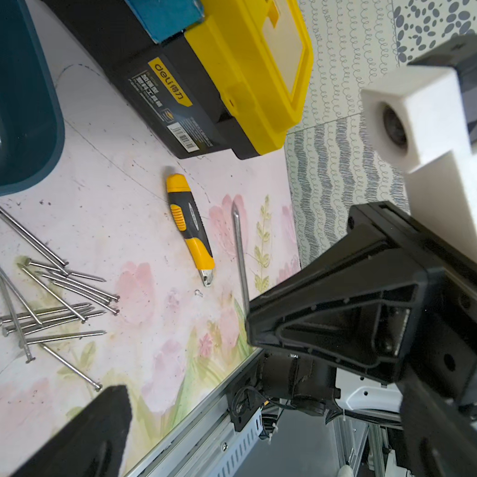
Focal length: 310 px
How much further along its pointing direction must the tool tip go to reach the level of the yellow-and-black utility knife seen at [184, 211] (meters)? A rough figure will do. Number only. 0.30
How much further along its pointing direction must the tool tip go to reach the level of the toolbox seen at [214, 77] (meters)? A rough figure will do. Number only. 0.25
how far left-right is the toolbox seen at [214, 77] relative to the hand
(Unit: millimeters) left 46
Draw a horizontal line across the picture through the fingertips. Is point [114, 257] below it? no
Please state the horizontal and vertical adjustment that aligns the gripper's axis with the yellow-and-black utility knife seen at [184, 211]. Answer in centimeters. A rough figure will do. left 10 and down 7
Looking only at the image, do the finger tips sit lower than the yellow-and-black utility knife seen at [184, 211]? yes
